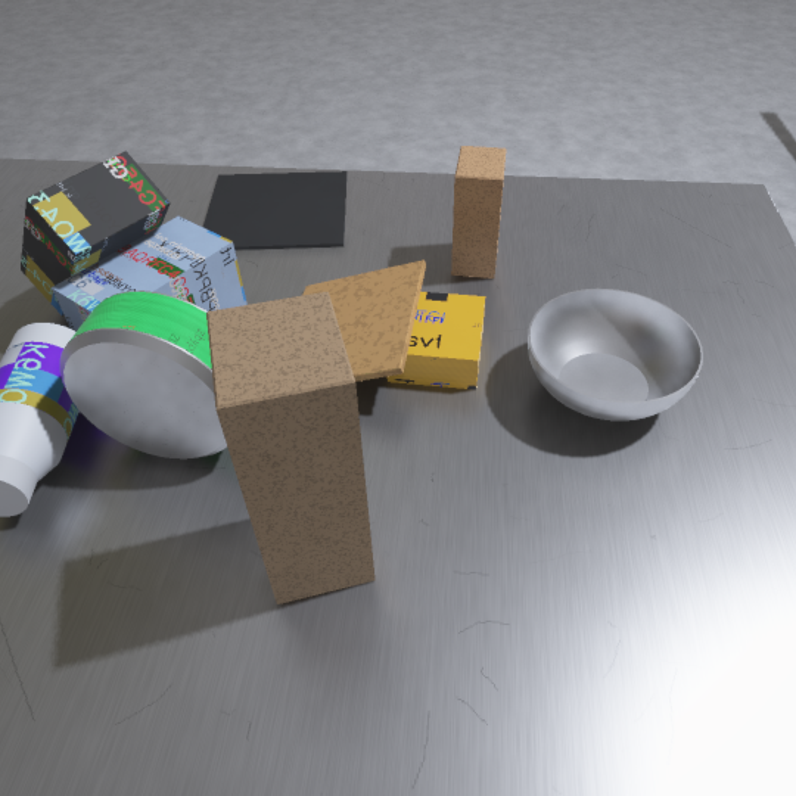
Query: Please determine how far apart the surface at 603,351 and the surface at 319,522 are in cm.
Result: 21 cm
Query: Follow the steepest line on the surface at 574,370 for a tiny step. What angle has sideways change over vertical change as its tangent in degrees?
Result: 90°
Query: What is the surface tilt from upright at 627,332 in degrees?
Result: 41°
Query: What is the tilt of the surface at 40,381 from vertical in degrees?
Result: 57°
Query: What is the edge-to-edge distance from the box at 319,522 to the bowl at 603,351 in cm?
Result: 11 cm
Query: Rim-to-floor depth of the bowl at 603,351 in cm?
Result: 3 cm
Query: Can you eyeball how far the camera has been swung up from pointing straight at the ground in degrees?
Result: 44°
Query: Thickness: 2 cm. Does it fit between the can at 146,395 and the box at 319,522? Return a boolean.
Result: True
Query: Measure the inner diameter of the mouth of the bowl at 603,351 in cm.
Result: 9 cm
